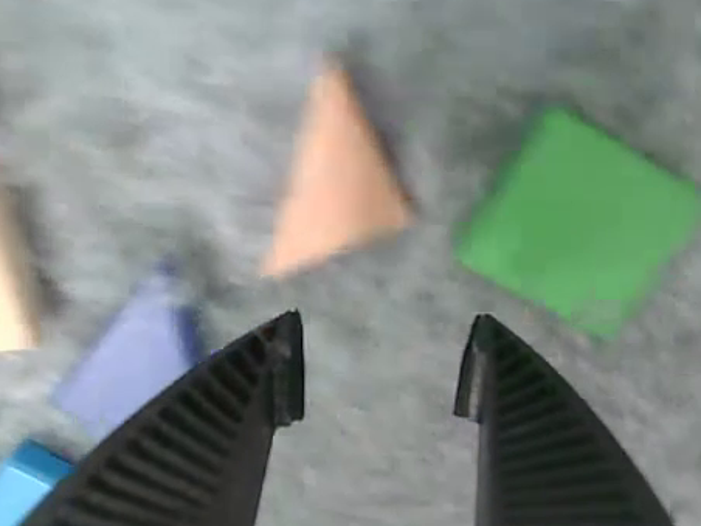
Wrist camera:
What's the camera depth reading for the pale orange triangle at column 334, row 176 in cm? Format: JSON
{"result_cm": 13.5}

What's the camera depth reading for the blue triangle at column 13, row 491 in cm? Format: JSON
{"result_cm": 17.5}

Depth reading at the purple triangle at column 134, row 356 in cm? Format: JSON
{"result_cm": 15.7}

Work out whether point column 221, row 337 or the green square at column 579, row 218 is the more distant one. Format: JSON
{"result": "point column 221, row 337"}

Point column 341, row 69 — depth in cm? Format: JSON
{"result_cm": 13.0}

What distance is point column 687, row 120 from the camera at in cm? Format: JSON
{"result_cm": 13.2}

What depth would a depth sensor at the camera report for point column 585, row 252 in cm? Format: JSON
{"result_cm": 13.7}

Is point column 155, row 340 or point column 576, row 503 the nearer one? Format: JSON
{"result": "point column 576, row 503"}

